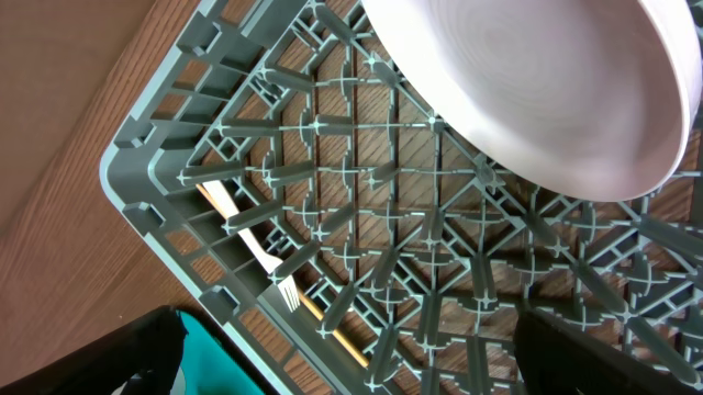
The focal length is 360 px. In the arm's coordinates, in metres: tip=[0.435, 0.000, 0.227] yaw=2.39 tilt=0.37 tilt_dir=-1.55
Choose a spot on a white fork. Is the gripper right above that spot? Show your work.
White fork: at (223, 201)
Where the gripper would land: (418, 194)
Gap right in the picture: about -0.187 m
Gap up in the picture: about -0.013 m
Picture right, in the arm's axes = (cos(yaw), sin(yaw)) = (cos(2.39), sin(2.39)) = (-0.731, 0.683)
Picture up, in the arm's axes = (-sin(yaw), cos(yaw)) = (-0.683, -0.731)
Move = gap right * picture right + gap up * picture up = -0.187 * (-0.731, 0.683) + (-0.013) * (-0.683, -0.731) = (0.146, -0.118) m
Goal = tip + move = (0.435, 0.000) + (0.146, -0.118) = (0.581, -0.118) m
Distance to move = sqrt(0.146^2 + (-0.118)^2) = 0.188 m
Lined up (within 0.02 m)? 0.188 >= 0.02, so no
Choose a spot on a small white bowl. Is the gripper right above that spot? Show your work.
Small white bowl: at (560, 78)
Where the gripper would land: (418, 194)
Gap right in the picture: about 0.076 m
Gap up in the picture: about 0.079 m
Picture right, in the arm's axes = (cos(yaw), sin(yaw)) = (cos(2.39), sin(2.39)) = (-0.731, 0.683)
Picture up, in the arm's axes = (-sin(yaw), cos(yaw)) = (-0.683, -0.731)
Move = gap right * picture right + gap up * picture up = 0.076 * (-0.731, 0.683) + 0.079 * (-0.683, -0.731) = (-0.110, -0.006) m
Goal = tip + move = (0.435, 0.000) + (-0.110, -0.006) = (0.325, -0.006) m
Distance to move = sqrt((-0.110)^2 + (-0.006)^2) = 0.110 m
Lined up (within 0.02 m)? 0.110 >= 0.02, so no
